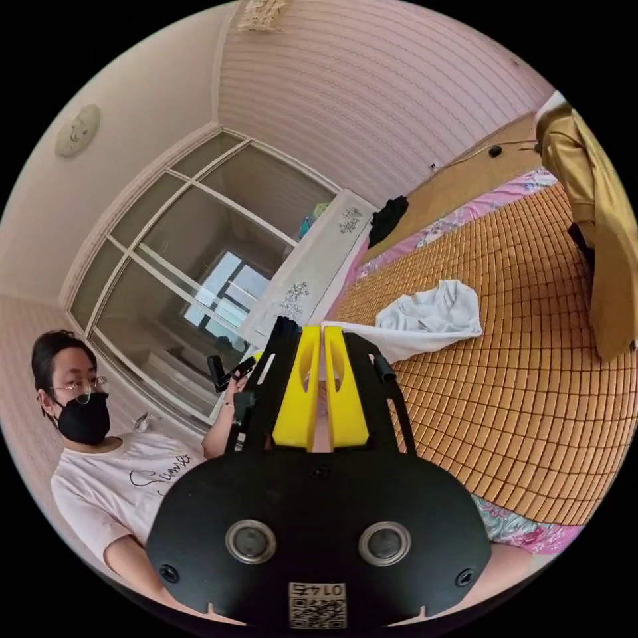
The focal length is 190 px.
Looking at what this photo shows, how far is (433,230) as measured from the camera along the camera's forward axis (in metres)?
0.779

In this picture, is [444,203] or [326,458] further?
[444,203]

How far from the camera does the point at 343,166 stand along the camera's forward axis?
148.9cm

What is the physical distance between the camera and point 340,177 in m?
1.634

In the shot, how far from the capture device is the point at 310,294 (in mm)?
1572

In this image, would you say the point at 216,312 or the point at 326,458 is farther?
the point at 216,312

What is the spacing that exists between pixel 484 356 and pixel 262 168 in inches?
95.70

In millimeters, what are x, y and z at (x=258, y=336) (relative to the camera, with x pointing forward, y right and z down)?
(1462, -501, 83)

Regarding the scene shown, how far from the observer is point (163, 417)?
1.162 m

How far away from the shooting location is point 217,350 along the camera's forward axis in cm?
149.1

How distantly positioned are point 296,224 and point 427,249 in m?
1.458

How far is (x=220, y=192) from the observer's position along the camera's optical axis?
148.3 cm

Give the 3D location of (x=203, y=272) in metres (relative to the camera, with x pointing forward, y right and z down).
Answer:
(1.449, -1.039, -0.473)

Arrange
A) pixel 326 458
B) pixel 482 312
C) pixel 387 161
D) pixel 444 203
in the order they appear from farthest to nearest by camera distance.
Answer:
pixel 387 161, pixel 444 203, pixel 482 312, pixel 326 458

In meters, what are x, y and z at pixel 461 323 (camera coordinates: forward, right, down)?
(0.427, 0.382, -0.006)

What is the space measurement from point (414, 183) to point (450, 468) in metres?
2.003

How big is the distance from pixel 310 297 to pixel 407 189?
55.43 inches

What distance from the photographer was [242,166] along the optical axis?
152.2 cm

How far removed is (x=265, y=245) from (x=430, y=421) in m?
1.772

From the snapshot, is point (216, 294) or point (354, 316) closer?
point (354, 316)

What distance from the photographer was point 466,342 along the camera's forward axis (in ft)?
1.301

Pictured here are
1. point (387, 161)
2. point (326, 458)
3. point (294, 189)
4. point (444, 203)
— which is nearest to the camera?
point (326, 458)

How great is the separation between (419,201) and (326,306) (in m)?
1.146
